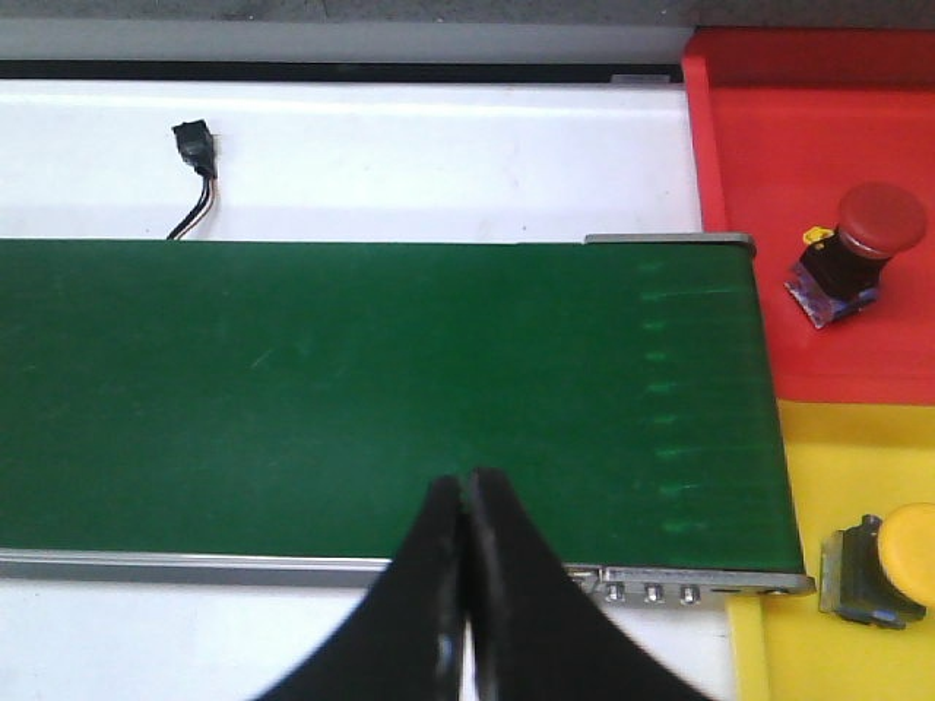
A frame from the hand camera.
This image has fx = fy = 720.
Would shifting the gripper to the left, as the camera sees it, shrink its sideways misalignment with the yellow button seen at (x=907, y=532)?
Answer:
no
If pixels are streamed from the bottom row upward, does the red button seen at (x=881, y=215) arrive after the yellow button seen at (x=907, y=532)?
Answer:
yes
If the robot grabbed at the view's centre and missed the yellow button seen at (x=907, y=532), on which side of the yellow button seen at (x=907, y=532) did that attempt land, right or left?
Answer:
left
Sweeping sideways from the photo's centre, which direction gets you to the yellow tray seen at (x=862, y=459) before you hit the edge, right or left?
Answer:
right
